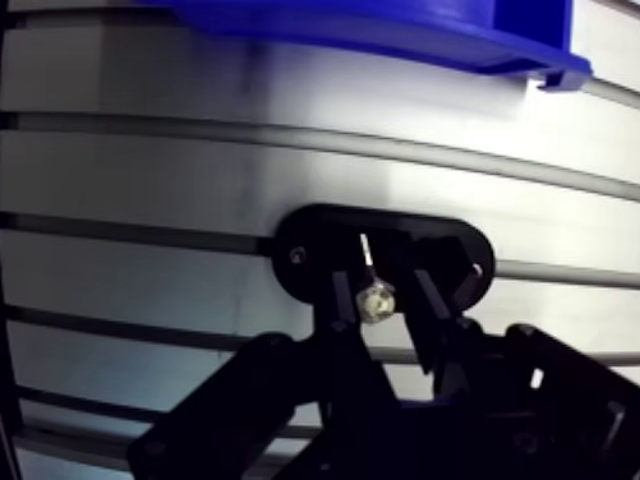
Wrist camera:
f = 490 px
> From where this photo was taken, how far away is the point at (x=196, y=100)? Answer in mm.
about 202mm
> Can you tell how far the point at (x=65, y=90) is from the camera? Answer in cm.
about 19.5cm
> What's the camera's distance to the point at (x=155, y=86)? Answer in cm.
about 19.9cm
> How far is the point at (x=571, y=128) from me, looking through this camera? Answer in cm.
about 21.7cm
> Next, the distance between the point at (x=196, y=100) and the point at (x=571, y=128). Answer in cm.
about 18.0cm
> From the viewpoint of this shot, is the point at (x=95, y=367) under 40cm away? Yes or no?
yes
